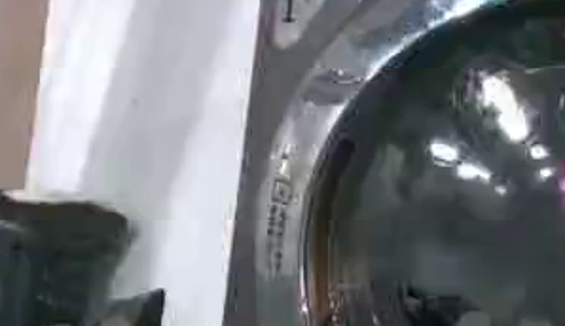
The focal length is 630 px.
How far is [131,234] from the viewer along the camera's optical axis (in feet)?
6.04

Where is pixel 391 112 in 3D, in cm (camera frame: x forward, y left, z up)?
(59.0, -10.1, 4.7)

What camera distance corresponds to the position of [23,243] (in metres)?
1.57

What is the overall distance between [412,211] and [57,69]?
178.8cm

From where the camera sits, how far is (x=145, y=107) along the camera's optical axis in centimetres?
186.7

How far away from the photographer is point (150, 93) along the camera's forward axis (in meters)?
1.86

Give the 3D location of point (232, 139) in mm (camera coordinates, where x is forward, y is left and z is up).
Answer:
(1686, 136, 64)

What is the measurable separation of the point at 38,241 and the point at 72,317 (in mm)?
282

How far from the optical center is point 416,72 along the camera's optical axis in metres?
0.57

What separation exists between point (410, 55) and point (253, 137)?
0.21m

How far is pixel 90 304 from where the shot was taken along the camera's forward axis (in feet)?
5.86

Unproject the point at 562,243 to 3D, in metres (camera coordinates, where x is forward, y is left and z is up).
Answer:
(0.530, -0.232, -0.067)

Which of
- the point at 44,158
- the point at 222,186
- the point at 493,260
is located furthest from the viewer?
the point at 44,158

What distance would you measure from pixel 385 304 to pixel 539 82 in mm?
241

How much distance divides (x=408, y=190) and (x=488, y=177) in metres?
0.07

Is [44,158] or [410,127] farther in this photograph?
[44,158]

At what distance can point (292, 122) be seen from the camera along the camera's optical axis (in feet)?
2.02

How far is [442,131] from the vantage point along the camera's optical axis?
0.58m

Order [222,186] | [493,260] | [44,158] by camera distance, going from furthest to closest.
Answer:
1. [44,158]
2. [222,186]
3. [493,260]

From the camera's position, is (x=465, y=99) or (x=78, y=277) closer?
(x=465, y=99)

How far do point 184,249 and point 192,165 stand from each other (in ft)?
0.76

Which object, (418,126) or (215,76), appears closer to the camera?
(418,126)

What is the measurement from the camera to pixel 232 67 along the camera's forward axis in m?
1.71
